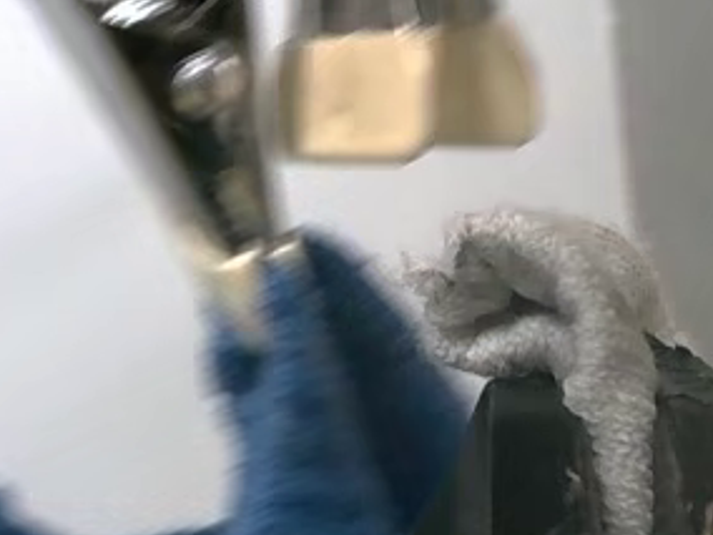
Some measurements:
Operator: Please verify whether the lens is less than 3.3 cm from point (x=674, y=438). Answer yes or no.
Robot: No
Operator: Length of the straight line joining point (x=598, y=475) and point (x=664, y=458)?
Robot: Just about 0.5 cm.
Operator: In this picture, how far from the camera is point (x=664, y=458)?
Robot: I'd say 6.9 cm.
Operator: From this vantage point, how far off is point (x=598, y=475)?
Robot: Around 7.1 cm.
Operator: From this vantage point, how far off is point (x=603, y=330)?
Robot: Close to 7.9 cm.
